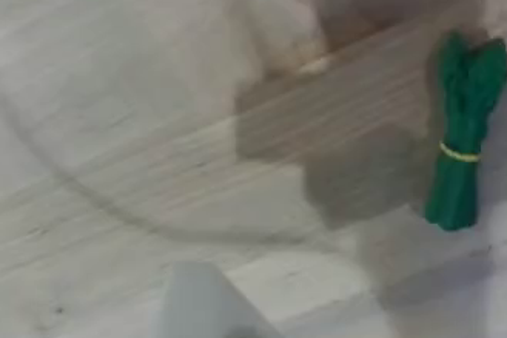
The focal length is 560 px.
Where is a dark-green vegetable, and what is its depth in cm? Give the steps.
Pixel: (466, 135)
Edges: (460, 228), (473, 45)
Size in pixels = sqrt((473 - 460)^2 + (228 - 45)^2) = 183 px
Actual size: about 9.0 cm
Depth = focal length * actual size / size in pixels = 560 * 9.0 / 183 = 27.5 cm
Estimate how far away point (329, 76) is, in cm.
28.3
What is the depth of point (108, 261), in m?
0.32
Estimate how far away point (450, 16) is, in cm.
27.3
